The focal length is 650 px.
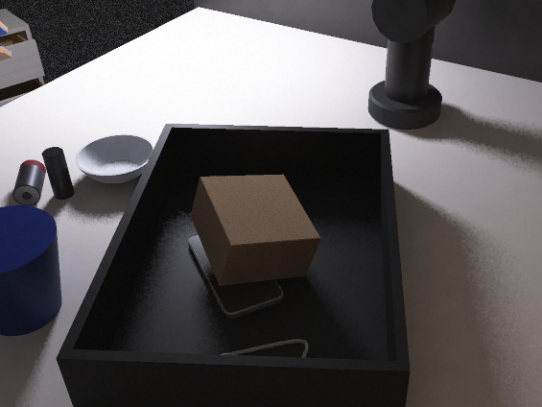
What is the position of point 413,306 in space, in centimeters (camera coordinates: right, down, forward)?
(15.6, 11.2, 69.6)

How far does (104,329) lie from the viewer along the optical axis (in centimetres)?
64.8

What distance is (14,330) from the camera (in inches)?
26.94

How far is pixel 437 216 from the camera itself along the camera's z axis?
2.692ft

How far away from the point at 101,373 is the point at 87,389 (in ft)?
0.090

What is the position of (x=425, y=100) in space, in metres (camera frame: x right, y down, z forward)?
(0.242, -0.162, 0.999)

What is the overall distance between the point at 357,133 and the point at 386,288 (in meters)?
0.247

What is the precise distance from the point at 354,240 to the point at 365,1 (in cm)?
61.5

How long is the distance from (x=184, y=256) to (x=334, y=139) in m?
0.252

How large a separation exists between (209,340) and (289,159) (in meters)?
0.308

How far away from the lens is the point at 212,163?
2.965 feet

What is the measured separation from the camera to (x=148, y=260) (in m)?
0.771

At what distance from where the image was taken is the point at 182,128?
0.874 metres

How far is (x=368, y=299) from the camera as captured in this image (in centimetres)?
70.5

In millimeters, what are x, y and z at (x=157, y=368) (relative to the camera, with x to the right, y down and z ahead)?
(-96, 140, 563)

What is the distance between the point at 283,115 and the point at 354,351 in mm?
496

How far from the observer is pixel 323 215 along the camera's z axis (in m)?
0.827

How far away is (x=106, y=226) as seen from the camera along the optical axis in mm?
832
